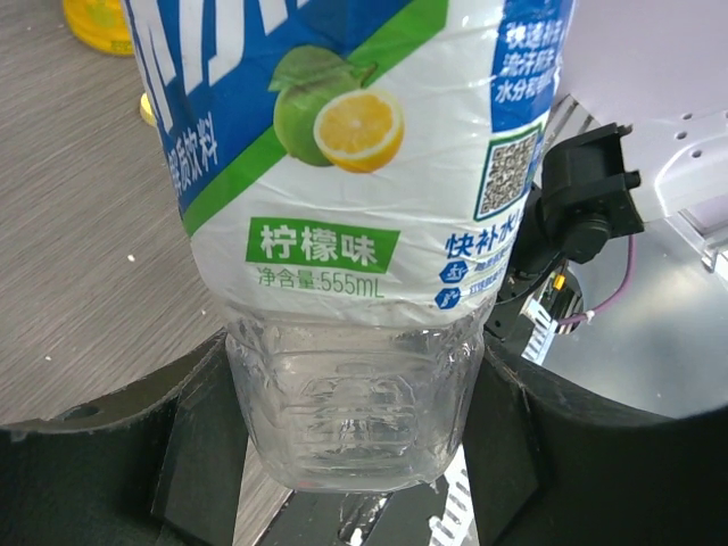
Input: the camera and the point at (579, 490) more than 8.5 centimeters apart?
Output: no
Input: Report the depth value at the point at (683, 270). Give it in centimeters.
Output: 58.7 centimeters
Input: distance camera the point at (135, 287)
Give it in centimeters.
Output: 30.6 centimeters
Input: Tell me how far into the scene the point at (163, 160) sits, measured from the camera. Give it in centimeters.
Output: 34.7 centimeters
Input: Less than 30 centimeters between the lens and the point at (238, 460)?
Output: yes
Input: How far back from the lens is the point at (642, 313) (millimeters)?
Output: 520 millimeters
